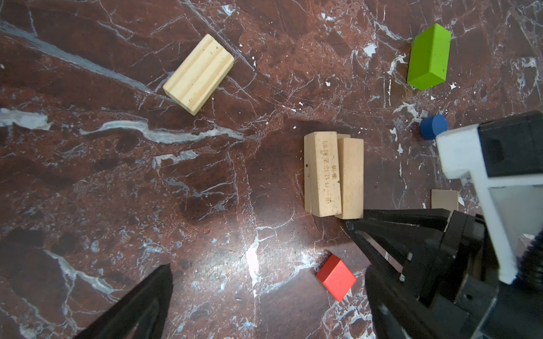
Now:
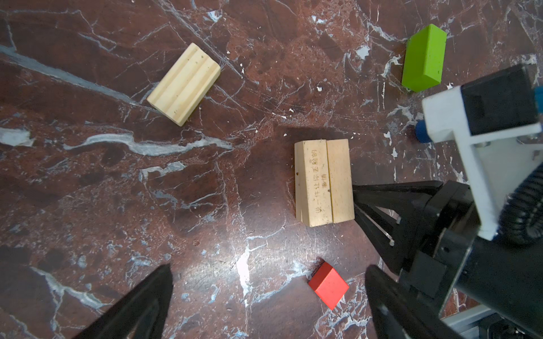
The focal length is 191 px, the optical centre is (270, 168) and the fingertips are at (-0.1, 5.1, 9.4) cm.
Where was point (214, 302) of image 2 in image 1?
[223, 292]
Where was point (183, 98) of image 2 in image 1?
[198, 87]
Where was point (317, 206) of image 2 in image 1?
[327, 196]
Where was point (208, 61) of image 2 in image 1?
[223, 52]
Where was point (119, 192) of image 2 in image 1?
[132, 178]
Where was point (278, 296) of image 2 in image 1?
[286, 288]
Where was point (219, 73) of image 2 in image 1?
[232, 65]
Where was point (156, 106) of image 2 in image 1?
[171, 94]
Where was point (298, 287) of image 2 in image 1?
[305, 279]
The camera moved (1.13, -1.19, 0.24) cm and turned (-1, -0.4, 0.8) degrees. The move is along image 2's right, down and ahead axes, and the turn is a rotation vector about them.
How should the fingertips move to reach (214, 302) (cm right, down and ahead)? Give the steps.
In image 1: (223, 292)
Lens distortion: small
With the camera's turn undone = (223, 292) rotated by (1, 0.4, -0.8) degrees = (227, 288)
Parallax in y = 288 − 302 = -14 px
Pixels from centre = 288 − 168 = 120 px
Depth = (focal length × move down − pixels from centre × move ahead) ÷ parallax = (191 × (-1.19) − 120 × 0.24) ÷ (-14) = (-227.29 − 28.8) ÷ (-14) = -256.09 ÷ (-14) = 18.3 cm
Right of the camera ≈ -5.4 cm
Down from the camera ≈ 12.1 cm
From the fingertips = (right, down, depth) − fingertips = (-5.4, 12.1, 18.3) − (-0.1, 5.1, 9.4) = (-5.3, 7.0, 8.9) cm
Is that point where the fingertips would close? no
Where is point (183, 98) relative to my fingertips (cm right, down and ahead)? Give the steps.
In image 1: (198, 87)
Lens distortion: small
With the camera's turn undone = (198, 87) rotated by (1, 0.4, -0.8) degrees = (198, 84)
Parallax in x = 198 − 183 = 15 px
Pixels from centre = 198 − 270 = -72 px
Depth = (focal length × move right − pixels from centre × move ahead) ÷ parallax = (191 × 1.13 − (-72) × 0.24) ÷ 15 = (215.83 − (-17.28)) ÷ 15 = 233.11 ÷ 15 = 15.5 cm
Right of the camera ≈ -7.1 cm
Down from the camera ≈ -5.3 cm
From the fingertips = (right, down, depth) − fingertips = (-7.1, -5.3, 15.5) − (-0.1, 5.1, 9.4) = (-7.0, -10.4, 6.1) cm
Is that point where the fingertips would close? no
